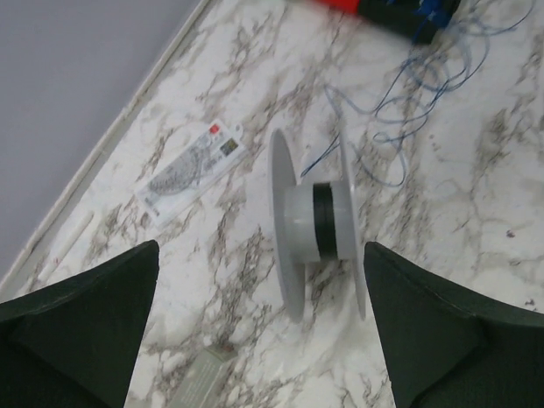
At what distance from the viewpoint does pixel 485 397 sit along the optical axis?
66mm

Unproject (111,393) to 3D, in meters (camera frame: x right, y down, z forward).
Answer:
(-0.050, 0.059, 0.106)

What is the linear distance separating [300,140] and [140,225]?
10.56 inches

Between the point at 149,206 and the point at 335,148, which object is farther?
the point at 149,206

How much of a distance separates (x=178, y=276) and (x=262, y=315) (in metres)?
0.132

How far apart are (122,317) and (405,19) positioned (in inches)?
20.62

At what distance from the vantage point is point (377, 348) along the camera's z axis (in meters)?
0.402

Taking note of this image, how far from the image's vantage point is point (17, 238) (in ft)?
1.767

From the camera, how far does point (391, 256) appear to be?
0.398 ft

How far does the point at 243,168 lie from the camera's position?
50.6 centimetres

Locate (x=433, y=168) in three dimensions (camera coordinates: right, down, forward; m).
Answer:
(0.213, -0.047, 0.448)

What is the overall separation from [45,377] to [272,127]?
469 mm

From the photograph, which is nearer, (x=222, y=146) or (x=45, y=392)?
(x=45, y=392)

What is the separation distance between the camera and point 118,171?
552mm

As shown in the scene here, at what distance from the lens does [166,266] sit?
488mm

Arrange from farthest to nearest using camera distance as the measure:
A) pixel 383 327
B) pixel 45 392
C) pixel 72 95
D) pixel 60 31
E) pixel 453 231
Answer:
pixel 72 95 > pixel 60 31 > pixel 453 231 > pixel 383 327 > pixel 45 392

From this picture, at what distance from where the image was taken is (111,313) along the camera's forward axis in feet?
0.346

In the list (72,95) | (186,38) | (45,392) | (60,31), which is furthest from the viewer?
(186,38)

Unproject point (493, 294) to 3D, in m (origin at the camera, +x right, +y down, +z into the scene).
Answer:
(0.259, 0.106, 0.392)

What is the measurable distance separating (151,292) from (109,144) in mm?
505

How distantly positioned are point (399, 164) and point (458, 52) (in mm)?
192

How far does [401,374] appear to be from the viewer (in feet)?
0.344

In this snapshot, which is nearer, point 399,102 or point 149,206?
point 399,102
